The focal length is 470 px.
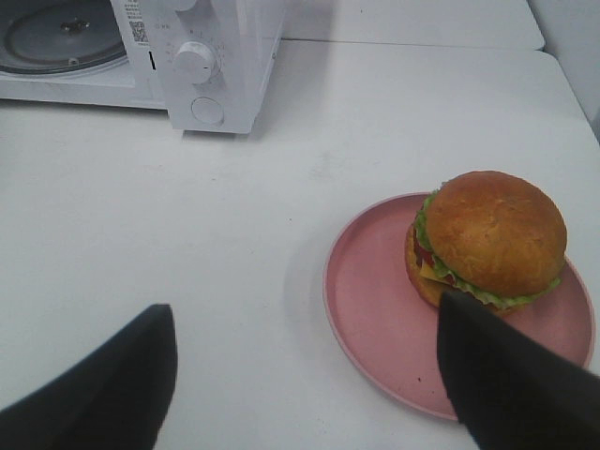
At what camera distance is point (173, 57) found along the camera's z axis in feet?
1.535

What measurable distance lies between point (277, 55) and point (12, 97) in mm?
336

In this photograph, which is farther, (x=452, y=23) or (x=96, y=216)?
(x=452, y=23)

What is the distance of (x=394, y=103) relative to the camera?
0.598m

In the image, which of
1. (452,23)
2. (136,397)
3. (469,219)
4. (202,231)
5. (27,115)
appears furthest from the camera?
(452,23)

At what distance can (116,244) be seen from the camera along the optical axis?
0.446 meters

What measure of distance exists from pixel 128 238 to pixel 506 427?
0.416 meters

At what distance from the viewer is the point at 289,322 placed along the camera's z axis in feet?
1.293

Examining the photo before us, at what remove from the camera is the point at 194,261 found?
43.4 cm

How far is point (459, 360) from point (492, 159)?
1.537ft

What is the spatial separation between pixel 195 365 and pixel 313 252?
0.145 m

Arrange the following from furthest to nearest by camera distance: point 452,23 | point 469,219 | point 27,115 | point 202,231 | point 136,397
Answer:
point 452,23
point 27,115
point 202,231
point 469,219
point 136,397

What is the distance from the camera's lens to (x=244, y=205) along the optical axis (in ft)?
1.577

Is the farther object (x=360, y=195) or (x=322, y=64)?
(x=322, y=64)

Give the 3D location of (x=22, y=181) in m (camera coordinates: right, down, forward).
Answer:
(-0.293, -0.028, 0.499)

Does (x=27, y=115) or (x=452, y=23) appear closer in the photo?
(x=27, y=115)

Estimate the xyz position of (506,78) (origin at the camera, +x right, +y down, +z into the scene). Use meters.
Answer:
(0.280, -0.175, 0.640)

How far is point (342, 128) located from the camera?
56.4cm

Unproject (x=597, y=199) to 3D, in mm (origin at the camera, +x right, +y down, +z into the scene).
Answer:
(310, -9, 493)

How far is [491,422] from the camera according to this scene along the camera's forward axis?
93 mm

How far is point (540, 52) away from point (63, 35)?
65.5 cm

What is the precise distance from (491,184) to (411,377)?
0.534 feet

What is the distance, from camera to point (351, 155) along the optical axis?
533mm
